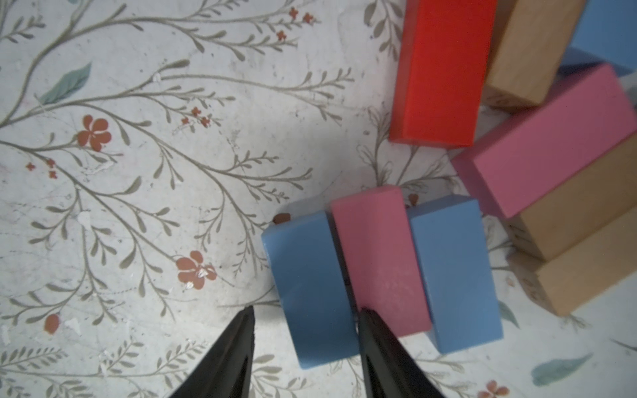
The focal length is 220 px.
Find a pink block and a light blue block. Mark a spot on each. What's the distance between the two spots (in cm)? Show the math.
Pink block: at (376, 258), depth ~ 9.4 cm
Light blue block: at (307, 286), depth ~ 9.6 cm
Offset in the image plane ~ 3.1 cm
Depth offset = 9.6 - 9.4 = 0.2 cm
Distance = sqrt(offset in the image plane**2 + depth offset**2) = sqrt(3.1**2 + 0.2**2) = 3.1 cm
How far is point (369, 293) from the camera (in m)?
0.095
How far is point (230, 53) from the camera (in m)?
0.100
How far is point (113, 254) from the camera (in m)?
0.110
